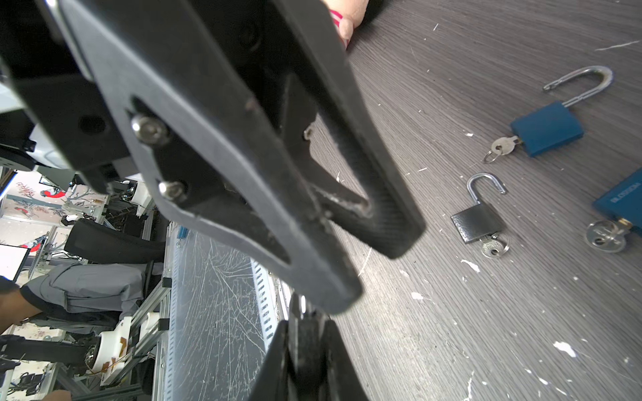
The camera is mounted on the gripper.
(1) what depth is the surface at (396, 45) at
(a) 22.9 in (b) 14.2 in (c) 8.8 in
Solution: (b) 14.2 in
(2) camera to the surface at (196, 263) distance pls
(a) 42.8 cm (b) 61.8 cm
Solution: (b) 61.8 cm
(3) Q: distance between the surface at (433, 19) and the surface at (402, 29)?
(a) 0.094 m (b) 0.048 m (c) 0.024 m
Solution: (b) 0.048 m
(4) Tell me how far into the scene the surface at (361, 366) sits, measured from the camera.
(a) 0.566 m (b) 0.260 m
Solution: (b) 0.260 m
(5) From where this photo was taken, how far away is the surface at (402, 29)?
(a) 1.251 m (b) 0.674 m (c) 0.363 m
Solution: (c) 0.363 m
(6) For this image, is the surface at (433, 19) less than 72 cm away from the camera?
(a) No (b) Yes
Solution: (b) Yes
